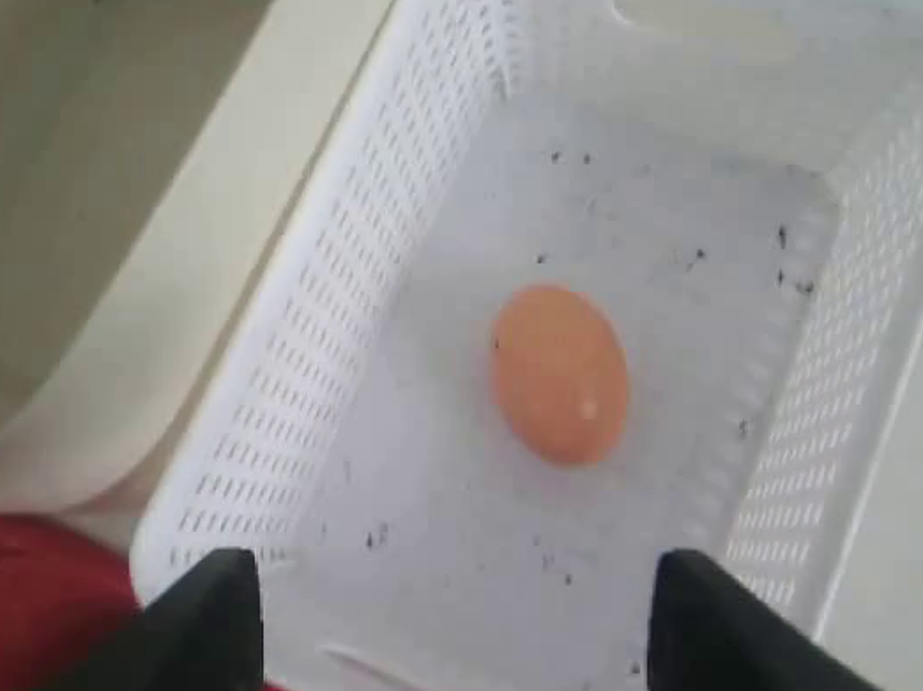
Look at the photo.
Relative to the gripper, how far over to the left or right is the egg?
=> Right 1.5 inches.
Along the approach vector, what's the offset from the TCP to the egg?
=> 6.3 inches.
